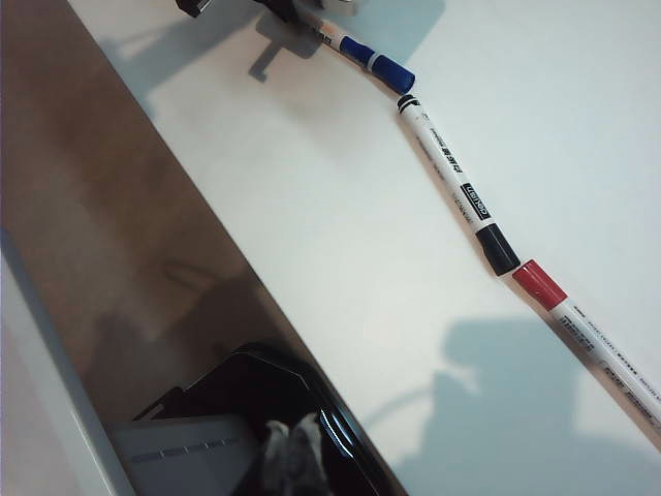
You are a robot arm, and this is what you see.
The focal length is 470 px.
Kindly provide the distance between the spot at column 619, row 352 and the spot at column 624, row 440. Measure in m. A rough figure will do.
0.05 m
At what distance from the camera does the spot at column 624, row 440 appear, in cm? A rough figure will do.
28 cm
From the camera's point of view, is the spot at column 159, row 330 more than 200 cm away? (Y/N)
N
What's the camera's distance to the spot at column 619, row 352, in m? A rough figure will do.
0.28 m
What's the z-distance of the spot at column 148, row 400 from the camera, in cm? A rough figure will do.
123 cm
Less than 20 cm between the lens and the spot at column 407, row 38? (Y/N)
N
